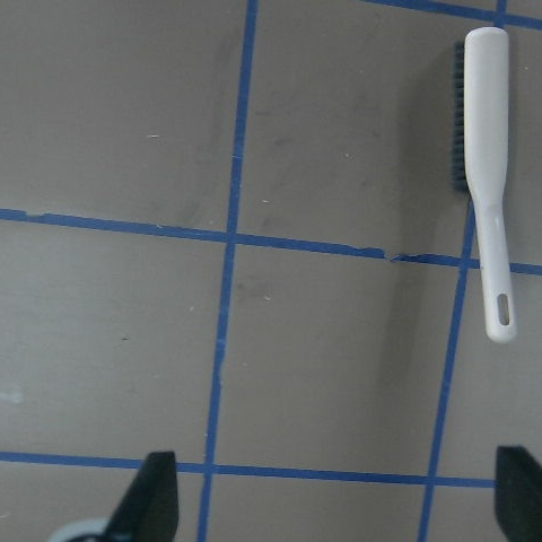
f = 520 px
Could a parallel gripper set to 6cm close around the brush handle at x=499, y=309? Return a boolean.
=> True
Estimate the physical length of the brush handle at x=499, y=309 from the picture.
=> 12.2cm
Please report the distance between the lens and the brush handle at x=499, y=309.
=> 47.4cm
